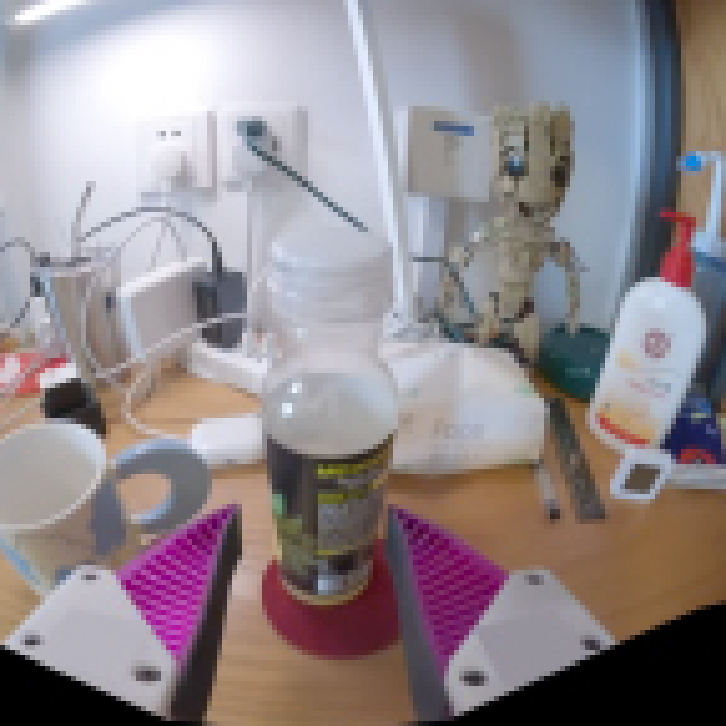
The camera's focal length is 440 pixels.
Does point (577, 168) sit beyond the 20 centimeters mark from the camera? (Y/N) Y.
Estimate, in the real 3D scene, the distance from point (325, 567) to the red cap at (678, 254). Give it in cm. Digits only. 31.9
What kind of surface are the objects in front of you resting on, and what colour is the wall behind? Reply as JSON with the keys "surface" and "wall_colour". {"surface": "wooden desk", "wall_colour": "white"}
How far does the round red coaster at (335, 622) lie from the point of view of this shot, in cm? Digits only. 20.4
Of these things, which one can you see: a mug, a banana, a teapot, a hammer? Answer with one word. Mug
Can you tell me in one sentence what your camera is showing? A gripper with two magenta-ribbed fingers is open around a clear bottle on a round red mat, on a cluttered desk with a mug, cables, a soft white pack, a wooden-looking figure and a white pump bottle.
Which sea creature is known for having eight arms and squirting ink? The octopus
